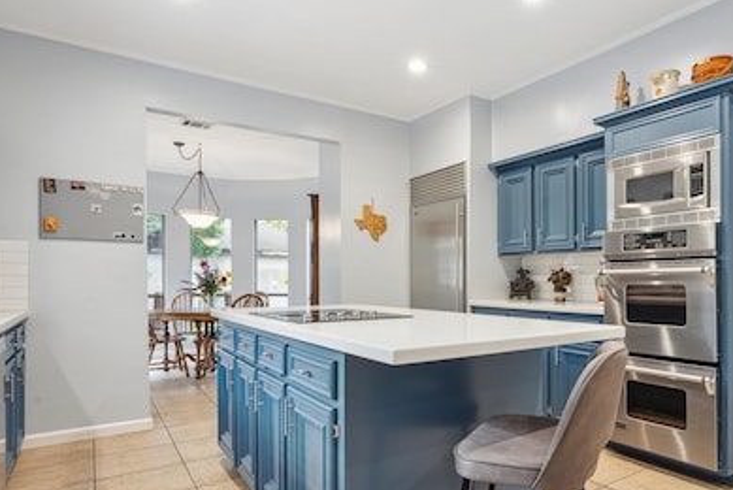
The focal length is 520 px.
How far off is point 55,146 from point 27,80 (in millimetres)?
439

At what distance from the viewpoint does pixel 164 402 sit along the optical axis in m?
4.87

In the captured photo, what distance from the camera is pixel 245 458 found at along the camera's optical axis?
2.70m

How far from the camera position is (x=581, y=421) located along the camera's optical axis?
128 centimetres

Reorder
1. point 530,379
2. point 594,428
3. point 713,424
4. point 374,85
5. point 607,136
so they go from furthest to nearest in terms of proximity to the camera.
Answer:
point 374,85
point 607,136
point 713,424
point 530,379
point 594,428

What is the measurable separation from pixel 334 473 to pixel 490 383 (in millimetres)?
657

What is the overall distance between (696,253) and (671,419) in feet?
3.09

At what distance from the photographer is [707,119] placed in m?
2.55

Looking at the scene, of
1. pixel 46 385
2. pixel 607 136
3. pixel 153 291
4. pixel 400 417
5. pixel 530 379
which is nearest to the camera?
pixel 400 417

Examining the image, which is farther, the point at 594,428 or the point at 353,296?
the point at 353,296

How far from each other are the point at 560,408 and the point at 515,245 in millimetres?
1485

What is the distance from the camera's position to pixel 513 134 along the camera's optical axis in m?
4.43

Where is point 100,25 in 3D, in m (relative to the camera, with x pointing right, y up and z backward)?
(-1.66, 1.40, -3.76)

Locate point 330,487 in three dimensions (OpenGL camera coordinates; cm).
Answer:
(-10, -78, -168)

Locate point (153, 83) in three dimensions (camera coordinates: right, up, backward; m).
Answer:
(-1.52, 1.18, -4.23)

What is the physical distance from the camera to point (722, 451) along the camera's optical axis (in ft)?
7.85

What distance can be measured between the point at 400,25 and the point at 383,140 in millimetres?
1750

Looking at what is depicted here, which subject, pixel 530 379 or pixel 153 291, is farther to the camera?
pixel 153 291

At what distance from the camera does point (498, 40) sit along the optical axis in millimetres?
3640

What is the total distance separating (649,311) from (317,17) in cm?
274

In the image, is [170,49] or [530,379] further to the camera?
[170,49]

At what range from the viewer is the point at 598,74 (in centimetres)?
366

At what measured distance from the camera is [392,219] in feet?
17.1
